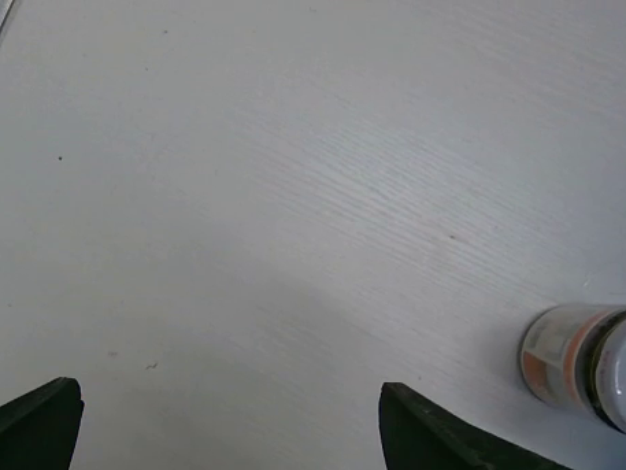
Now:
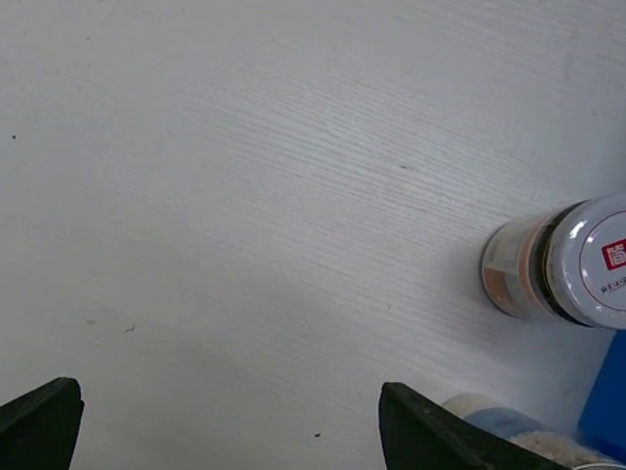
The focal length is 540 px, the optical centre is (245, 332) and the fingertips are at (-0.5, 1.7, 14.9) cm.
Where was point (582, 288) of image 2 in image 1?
out of view
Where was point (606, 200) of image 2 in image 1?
out of view
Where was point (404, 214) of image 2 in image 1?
[447, 285]
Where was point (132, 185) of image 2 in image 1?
[171, 220]
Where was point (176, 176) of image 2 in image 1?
[217, 216]
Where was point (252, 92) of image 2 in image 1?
[306, 142]
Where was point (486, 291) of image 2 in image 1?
[523, 375]
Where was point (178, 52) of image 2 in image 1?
[236, 93]
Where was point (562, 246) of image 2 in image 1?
[617, 352]
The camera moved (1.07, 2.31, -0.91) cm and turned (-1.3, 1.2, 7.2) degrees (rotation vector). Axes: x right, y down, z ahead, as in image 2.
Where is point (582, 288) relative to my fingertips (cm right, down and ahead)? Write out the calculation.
Same point in image 1: out of view, so can't triangulate
Depth by eye ~ 23.6 cm
Right of the camera ~ 14.9 cm
Down from the camera ~ -2.0 cm
Offset = (right, down, depth) - fingertips = (14.9, -2.0, 23.6) - (-0.5, 1.7, 14.9) = (15.4, -3.7, 8.7) cm
Between the fingers? no
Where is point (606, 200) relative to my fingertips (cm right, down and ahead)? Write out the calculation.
Same point in image 1: out of view, so can't triangulate
Depth by eye ~ 23.5 cm
Right of the camera ~ 15.9 cm
Down from the camera ~ -5.8 cm
Offset = (right, down, depth) - fingertips = (15.9, -5.8, 23.5) - (-0.5, 1.7, 14.9) = (16.4, -7.5, 8.6) cm
Between the fingers? no
